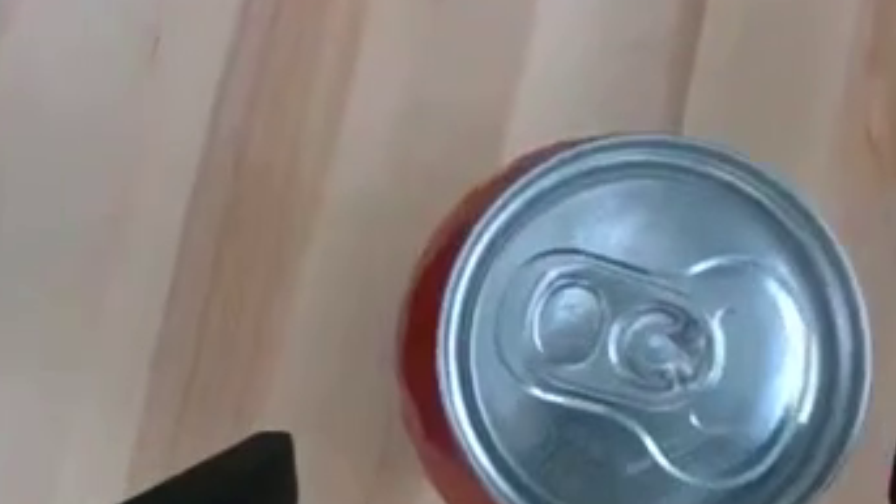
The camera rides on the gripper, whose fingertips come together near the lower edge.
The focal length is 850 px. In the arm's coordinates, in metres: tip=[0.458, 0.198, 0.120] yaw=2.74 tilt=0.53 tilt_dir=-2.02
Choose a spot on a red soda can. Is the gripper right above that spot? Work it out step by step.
Red soda can: at (641, 366)
Where the gripper would land: (617, 475)
Offset right in the picture ≈ 0.002 m
Offset up in the picture ≈ 0.013 m
Picture right, in the arm's axes = (cos(yaw), sin(yaw)) = (cos(2.74), sin(2.74)) = (-0.920, 0.391)
Picture up, in the arm's axes = (-sin(yaw), cos(yaw)) = (-0.391, -0.920)
Move = offset right × picture right + offset up × picture up = 0.002 × (-0.920, 0.391) + 0.013 × (-0.391, -0.920) = (-0.007, -0.011) m
New position = tip + move = (0.458, 0.198) + (-0.007, -0.011) = (0.451, 0.187) m
Length of the move = √((-0.007)² + (-0.011)²) = 0.013 m
Lined up (within 0.02 m)? 0.013 < 0.02, so yes
